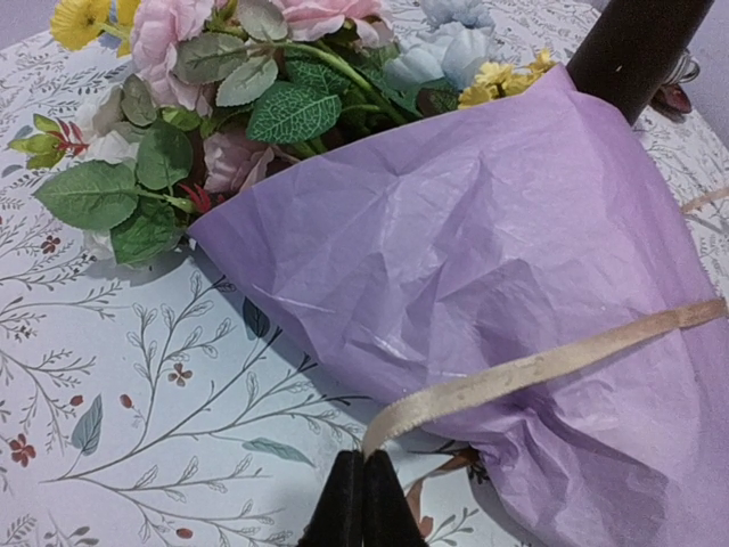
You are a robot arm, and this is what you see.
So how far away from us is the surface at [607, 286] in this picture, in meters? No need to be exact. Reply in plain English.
The depth of the surface at [607, 286] is 0.13 m.
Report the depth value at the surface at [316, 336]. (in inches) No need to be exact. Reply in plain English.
The depth of the surface at [316, 336] is 6 in.
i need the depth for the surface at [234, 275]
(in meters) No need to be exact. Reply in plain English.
Seen from the camera, the surface at [234, 275] lies at a depth of 0.16 m.
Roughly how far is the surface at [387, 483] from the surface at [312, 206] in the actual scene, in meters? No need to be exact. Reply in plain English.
Going straight from the surface at [387, 483] to the surface at [312, 206] covers 0.10 m.
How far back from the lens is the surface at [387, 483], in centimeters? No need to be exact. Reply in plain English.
Measured from the camera, the surface at [387, 483] is 7 cm away.
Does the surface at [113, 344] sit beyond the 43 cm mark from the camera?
no
